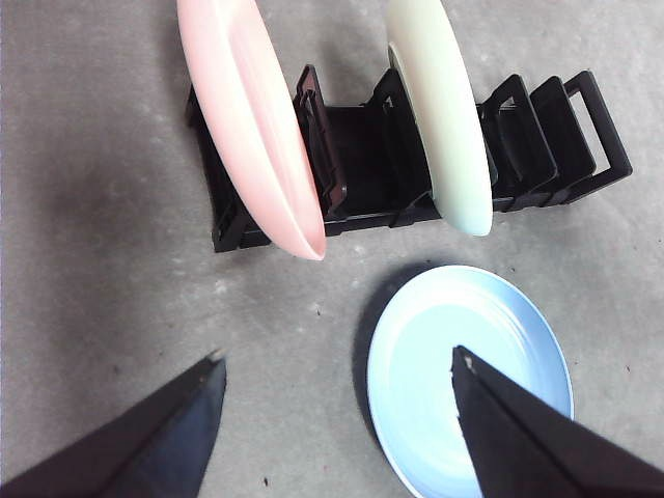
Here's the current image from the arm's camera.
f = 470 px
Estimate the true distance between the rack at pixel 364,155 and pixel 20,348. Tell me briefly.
Approximately 294 millimeters.
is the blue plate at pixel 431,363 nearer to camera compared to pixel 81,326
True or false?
false
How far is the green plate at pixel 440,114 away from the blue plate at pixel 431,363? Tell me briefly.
Around 209 millimeters, point to point.
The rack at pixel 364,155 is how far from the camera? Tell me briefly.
424 millimeters.
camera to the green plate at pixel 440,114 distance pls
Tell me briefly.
Maybe 287 millimeters.
